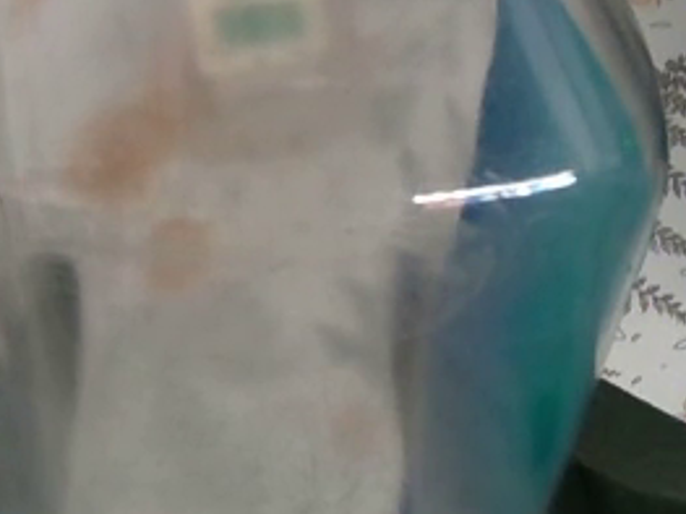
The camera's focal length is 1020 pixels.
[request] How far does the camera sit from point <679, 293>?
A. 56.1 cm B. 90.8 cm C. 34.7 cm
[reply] C. 34.7 cm
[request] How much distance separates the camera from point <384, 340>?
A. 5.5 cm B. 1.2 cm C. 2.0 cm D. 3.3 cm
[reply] A. 5.5 cm
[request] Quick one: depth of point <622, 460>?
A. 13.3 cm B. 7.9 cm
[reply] B. 7.9 cm
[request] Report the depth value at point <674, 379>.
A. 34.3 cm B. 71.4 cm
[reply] A. 34.3 cm
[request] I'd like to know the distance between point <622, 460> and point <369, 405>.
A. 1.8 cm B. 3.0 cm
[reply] B. 3.0 cm
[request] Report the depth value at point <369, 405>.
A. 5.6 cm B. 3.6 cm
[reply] A. 5.6 cm
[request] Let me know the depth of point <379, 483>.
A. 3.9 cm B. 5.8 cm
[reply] B. 5.8 cm
